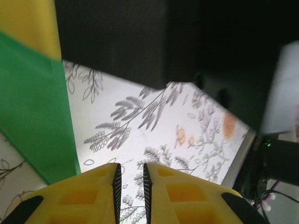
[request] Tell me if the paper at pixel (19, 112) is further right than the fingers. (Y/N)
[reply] N
